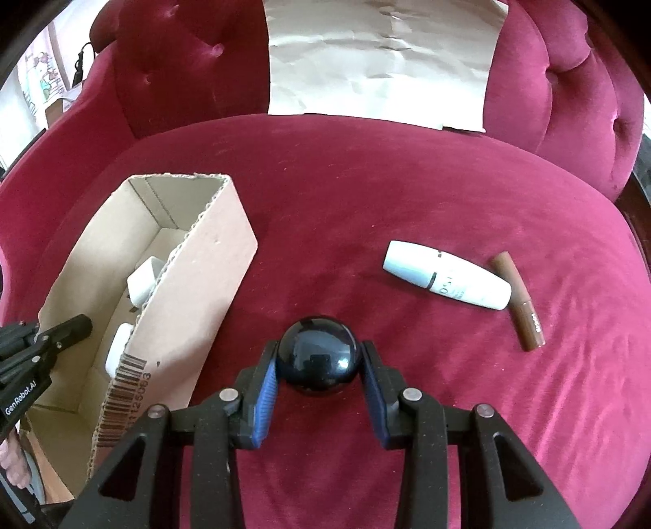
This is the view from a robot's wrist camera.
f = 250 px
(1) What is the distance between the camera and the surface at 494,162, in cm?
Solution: about 21.7 centimetres
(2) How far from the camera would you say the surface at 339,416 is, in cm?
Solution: about 12.8 centimetres
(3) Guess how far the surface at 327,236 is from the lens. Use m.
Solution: about 0.184 metres
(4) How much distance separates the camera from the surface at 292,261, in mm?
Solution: about 177 millimetres
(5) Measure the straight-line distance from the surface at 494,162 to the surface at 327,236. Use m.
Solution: about 0.227 metres
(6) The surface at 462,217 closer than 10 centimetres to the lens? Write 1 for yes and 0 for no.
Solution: 0
